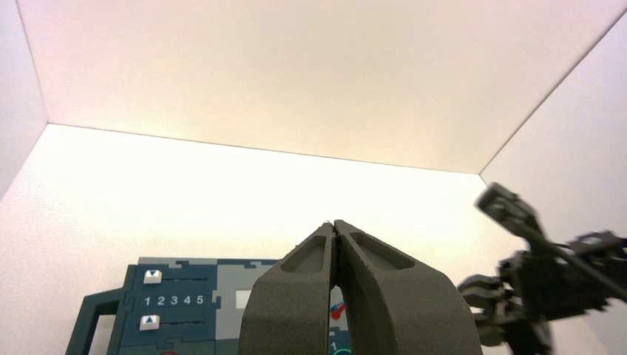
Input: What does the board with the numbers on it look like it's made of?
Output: Probably plastic
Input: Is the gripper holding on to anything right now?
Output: Nothing that can be seen
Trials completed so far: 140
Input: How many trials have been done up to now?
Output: So far, 140 trials have been completed.
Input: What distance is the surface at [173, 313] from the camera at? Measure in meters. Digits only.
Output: 0.381
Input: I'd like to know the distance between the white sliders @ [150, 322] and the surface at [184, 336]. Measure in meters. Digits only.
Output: 0.041
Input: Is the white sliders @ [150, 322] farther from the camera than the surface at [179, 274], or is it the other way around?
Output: surface at [179, 274]
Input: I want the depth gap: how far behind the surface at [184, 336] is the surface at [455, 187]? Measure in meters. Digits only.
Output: 0.544
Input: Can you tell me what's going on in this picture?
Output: Dark gripper fingers are in front of a dark teal and grey board with numbered sliders, in a plain white space with a blurry black object on the right.
